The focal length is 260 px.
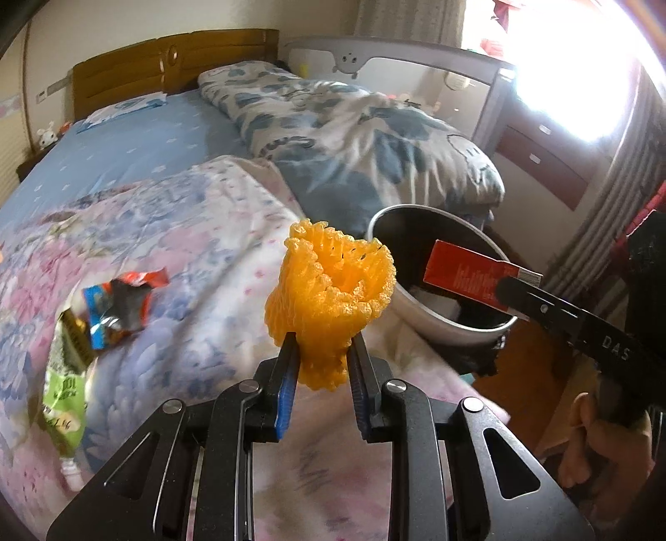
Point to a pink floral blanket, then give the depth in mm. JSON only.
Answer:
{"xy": [166, 258], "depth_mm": 229}

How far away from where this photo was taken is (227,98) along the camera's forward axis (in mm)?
910

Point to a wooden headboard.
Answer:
[166, 62]

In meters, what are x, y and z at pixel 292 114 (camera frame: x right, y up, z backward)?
(-0.069, 0.389, -0.542)

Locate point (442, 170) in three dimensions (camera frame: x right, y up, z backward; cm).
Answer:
(23.0, 19.5, -42.1)

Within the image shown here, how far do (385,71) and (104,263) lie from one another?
128.8 cm

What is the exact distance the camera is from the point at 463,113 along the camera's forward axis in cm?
69.7

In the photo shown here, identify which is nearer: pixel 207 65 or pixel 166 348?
pixel 166 348

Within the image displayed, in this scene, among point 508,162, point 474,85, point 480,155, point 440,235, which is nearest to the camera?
point 440,235

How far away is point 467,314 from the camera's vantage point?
0.281 meters

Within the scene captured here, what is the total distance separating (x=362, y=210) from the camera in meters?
0.357

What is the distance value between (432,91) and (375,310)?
3.539 feet

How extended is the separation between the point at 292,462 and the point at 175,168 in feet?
2.196

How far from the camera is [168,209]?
0.932ft

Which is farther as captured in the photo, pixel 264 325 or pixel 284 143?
pixel 284 143

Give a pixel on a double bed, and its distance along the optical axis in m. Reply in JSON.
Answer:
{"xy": [137, 137], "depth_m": 0.726}

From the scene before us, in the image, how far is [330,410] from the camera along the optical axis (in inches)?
6.07

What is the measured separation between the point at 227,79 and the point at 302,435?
1.942 meters

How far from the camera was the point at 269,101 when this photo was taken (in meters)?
0.730

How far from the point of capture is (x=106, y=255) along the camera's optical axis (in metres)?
0.220
